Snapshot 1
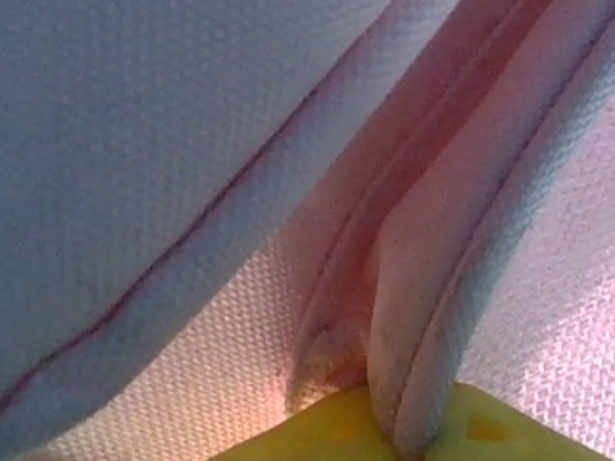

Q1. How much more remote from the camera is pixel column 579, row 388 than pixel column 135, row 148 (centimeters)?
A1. 3

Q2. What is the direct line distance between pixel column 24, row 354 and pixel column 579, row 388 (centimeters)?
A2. 7

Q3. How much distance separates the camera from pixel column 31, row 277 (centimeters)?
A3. 8

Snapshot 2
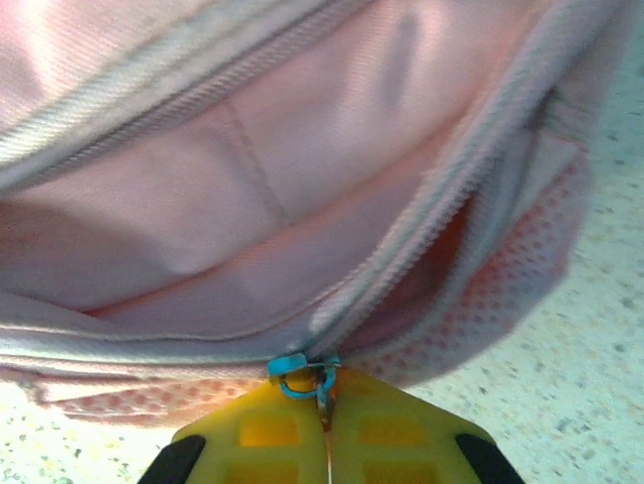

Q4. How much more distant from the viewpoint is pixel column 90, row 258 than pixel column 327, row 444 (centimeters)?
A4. 3

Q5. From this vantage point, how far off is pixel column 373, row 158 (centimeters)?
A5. 10

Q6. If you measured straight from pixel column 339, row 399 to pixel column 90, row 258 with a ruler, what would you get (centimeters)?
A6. 6

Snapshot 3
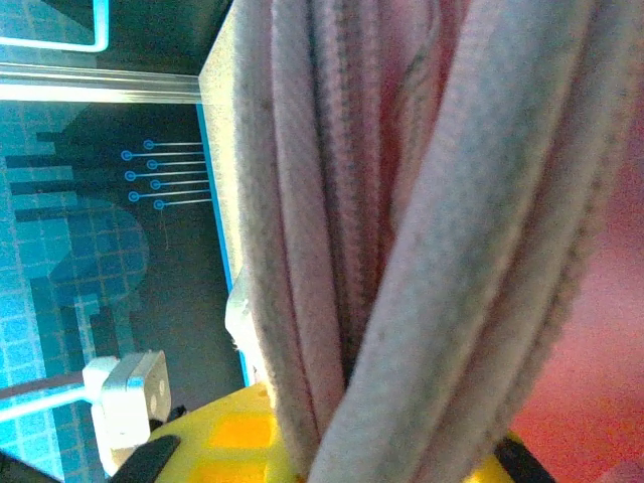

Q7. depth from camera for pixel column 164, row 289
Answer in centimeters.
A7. 71

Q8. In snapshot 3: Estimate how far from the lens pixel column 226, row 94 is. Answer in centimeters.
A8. 57

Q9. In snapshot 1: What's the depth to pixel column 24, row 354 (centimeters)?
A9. 8

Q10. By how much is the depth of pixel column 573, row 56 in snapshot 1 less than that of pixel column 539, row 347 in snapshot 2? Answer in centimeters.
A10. 7

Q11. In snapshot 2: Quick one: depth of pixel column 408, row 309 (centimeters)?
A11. 11

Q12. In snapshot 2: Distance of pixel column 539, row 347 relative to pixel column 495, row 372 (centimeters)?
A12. 2

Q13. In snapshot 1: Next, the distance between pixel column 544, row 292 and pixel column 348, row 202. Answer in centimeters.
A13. 3

